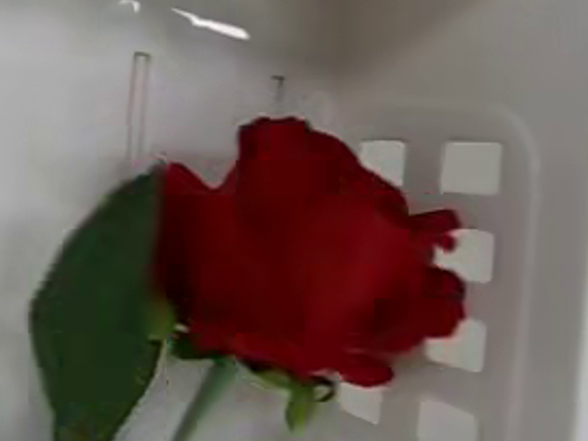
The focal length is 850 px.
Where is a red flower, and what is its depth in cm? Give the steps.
Position in the image: (301, 254)
Edges: (162, 236), (431, 261)
Span in pixels = √((431 - 162)² + (261 - 236)²) = 270 px
True span ≈ 7.0 cm
Distance = focal length × true span / span in pixels = 850 × 7.0 / 270 = 22.0 cm
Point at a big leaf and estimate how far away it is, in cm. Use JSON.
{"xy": [91, 327], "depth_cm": 22.6}
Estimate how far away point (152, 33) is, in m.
0.256
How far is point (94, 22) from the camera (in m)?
0.248
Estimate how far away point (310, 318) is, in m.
0.206
